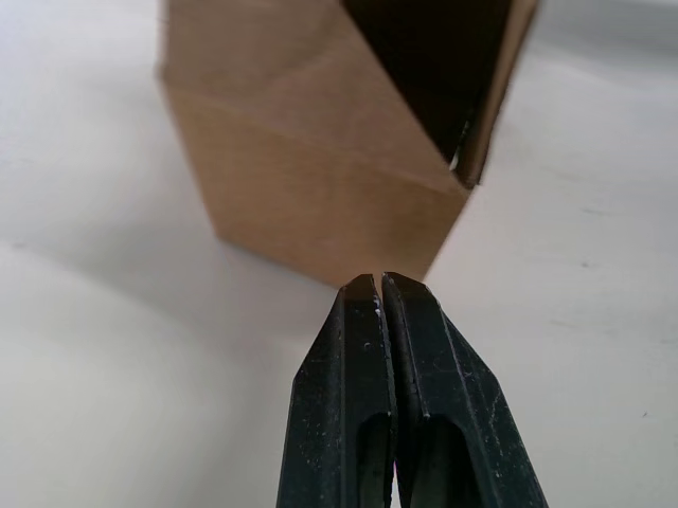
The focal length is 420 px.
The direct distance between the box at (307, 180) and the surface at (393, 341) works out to 0.04 m.
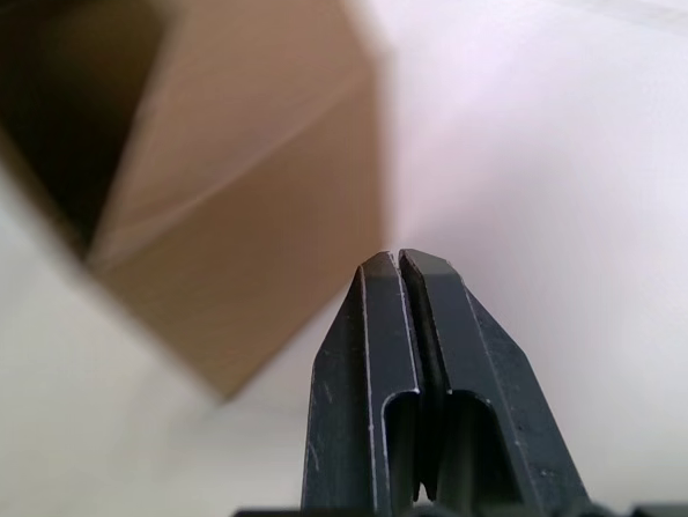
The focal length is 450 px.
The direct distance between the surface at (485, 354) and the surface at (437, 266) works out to 0.02 m.
